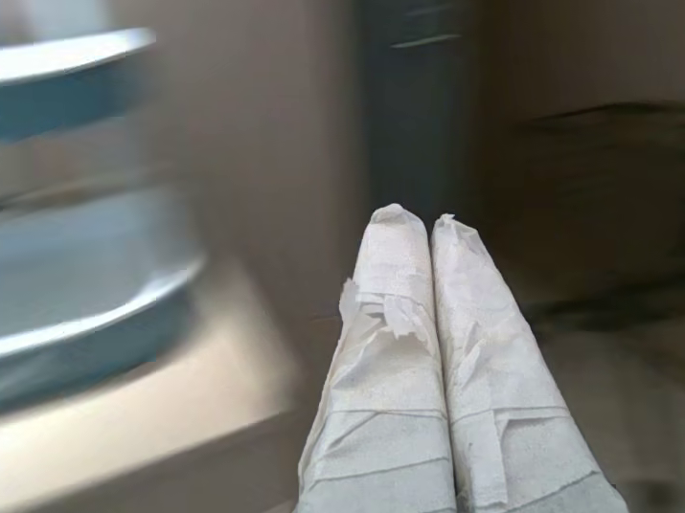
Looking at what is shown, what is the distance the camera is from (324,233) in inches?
48.20

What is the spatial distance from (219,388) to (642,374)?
5.427ft

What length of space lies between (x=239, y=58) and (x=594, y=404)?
1.335 m

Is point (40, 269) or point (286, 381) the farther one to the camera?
point (40, 269)

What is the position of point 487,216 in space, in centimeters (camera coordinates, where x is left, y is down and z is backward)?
(-51.7, -14.3, -221.0)

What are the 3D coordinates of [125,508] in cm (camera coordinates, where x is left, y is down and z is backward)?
(16.6, 19.3, -47.9)

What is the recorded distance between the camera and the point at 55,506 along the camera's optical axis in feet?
1.504

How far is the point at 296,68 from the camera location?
42.47 inches

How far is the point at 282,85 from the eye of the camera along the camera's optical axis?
42.73 inches

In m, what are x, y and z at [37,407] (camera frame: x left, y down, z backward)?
(0.247, 0.123, -0.515)

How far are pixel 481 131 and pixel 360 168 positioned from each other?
3.278ft

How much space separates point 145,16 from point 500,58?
52.13 inches

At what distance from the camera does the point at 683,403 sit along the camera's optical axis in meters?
1.697

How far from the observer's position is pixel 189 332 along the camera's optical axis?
58.8cm

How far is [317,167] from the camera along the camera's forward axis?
117.1 cm

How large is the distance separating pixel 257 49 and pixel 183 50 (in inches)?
4.62

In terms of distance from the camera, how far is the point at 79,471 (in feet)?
1.483

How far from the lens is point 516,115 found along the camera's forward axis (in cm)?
208.9

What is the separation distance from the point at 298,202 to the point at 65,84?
0.633m
